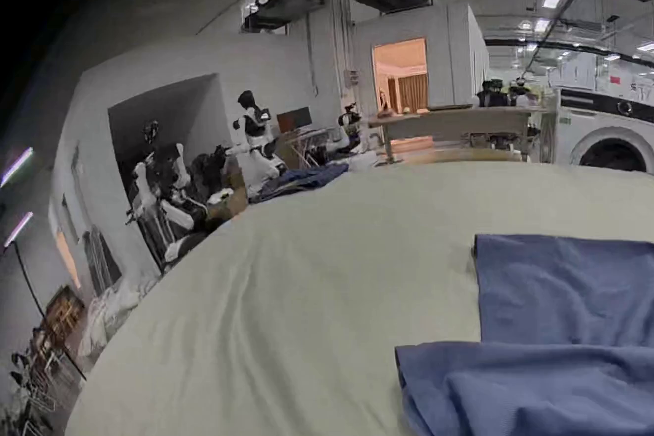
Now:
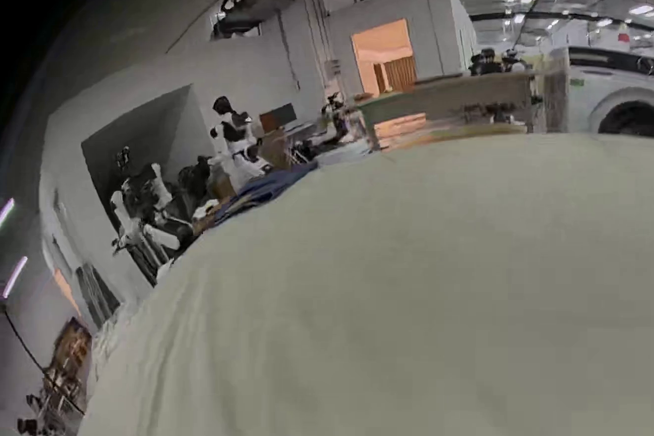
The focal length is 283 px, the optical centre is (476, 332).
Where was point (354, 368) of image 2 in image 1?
[411, 254]
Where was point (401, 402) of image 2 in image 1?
[435, 262]
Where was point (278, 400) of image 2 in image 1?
[367, 266]
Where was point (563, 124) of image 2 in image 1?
[552, 155]
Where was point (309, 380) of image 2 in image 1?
[386, 259]
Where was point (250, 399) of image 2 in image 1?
[347, 268]
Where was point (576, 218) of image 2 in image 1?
[528, 210]
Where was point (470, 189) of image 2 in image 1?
[471, 194]
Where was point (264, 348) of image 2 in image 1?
[352, 251]
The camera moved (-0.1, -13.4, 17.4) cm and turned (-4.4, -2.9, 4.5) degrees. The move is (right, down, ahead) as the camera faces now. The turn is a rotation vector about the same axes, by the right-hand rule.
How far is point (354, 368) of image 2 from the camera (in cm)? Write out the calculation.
Same point in image 1: (411, 254)
Lens distortion: too large to triangulate
Depth ≈ 15.0 cm
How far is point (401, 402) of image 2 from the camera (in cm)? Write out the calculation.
Same point in image 1: (435, 262)
Lens distortion: small
Without the rotation = (435, 262) rotated by (4.4, 2.9, -4.5) degrees = (442, 242)
Disparity in y = 242 − 402 = -160 px
Pixels from centre = 242 − 332 = -90 px
Depth = (focal length × move down − pixels from centre × move ahead) ÷ disparity = (283 × (-13.4) − (-90) × 17.4) ÷ (-160) = (-3792.2 − (-1566)) ÷ (-160) = -2226.2 ÷ (-160) = 13.9 cm
